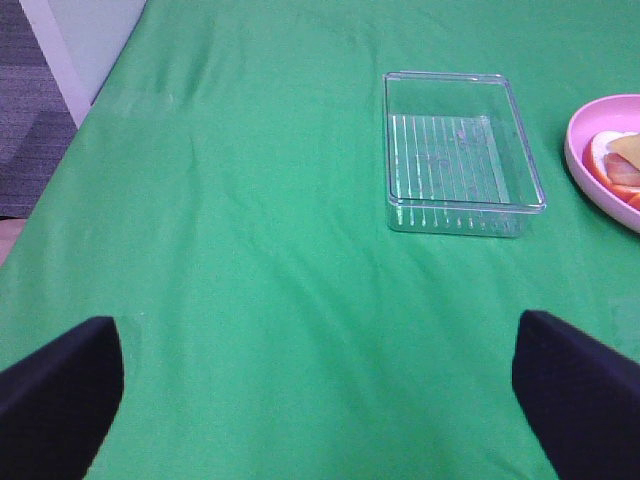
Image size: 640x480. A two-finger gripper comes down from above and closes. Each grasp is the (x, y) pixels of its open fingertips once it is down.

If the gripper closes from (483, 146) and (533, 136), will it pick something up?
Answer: Yes

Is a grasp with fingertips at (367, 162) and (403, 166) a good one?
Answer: Yes

